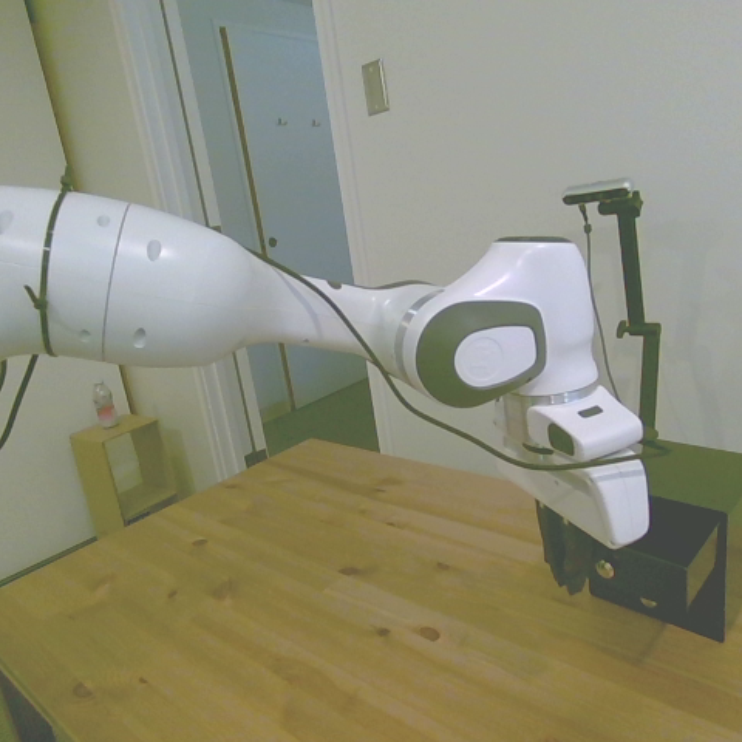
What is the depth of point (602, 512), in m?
0.499
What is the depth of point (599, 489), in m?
0.486
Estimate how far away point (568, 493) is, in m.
0.542
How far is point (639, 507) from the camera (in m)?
0.491
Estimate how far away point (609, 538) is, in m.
0.499
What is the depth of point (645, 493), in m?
0.492
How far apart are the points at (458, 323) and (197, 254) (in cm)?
19.0
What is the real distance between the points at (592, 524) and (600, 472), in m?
0.061
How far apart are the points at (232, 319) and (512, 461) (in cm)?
33.6
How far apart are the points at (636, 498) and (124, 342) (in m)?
0.394
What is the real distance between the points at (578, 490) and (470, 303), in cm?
19.2
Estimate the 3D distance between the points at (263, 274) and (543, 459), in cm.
30.4
